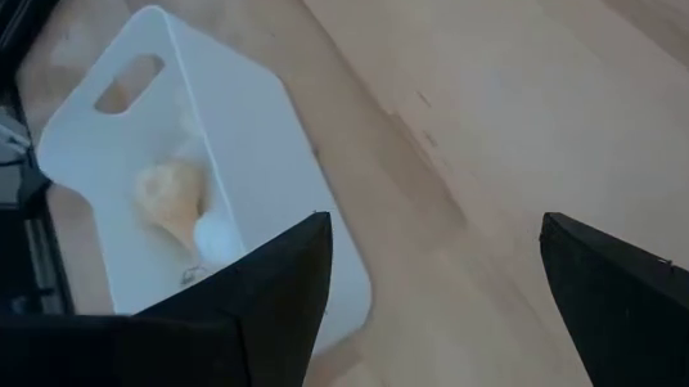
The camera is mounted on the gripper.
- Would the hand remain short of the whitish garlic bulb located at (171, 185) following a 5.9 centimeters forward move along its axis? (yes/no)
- Yes
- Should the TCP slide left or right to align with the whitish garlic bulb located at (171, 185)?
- Left
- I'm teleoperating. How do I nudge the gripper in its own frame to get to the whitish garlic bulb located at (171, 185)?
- Left by 15.5 centimeters, down by 5.1 centimeters, forward by 14.0 centimeters
